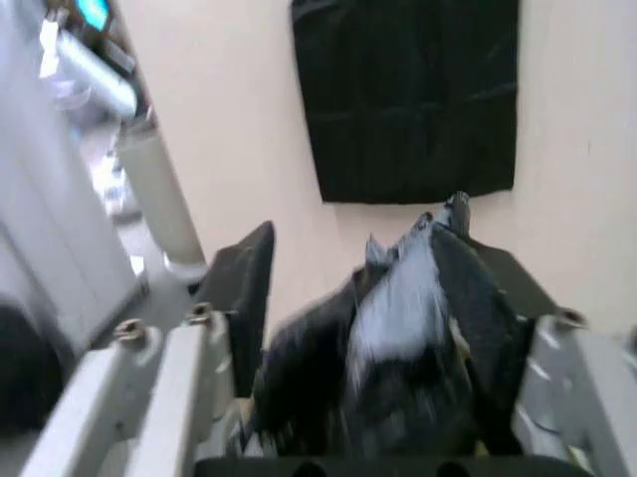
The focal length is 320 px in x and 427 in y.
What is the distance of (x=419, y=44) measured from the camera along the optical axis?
1.377 ft

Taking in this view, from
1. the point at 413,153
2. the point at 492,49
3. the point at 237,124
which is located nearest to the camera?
the point at 492,49

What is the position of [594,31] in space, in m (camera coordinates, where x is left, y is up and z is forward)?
(-0.330, 0.185, 0.372)

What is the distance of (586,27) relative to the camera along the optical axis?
373mm

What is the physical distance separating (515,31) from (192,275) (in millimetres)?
1145

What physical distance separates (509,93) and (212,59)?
0.48 m

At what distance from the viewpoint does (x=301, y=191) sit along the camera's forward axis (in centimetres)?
64.0

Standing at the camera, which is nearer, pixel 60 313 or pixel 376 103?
pixel 376 103

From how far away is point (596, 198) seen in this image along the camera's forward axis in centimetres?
44.4

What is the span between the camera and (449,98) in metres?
0.43

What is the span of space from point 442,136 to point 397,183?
0.09 metres

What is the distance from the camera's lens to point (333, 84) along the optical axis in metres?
0.48

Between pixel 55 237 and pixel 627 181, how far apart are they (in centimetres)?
136.7

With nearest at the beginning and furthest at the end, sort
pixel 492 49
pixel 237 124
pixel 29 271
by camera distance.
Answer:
pixel 492 49
pixel 237 124
pixel 29 271

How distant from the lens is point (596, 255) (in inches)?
18.74

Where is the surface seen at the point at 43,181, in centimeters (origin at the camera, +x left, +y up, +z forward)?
(82.8, 13.8, 98.1)

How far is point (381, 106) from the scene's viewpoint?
18.57 inches

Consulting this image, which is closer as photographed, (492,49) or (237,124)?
(492,49)

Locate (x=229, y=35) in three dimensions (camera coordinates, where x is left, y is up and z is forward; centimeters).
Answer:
(14.5, 26.7, 55.5)

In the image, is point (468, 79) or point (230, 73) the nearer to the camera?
point (468, 79)

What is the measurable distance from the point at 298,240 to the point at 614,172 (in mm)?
521

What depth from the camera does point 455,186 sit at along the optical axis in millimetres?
485

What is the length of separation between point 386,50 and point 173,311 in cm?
110.2
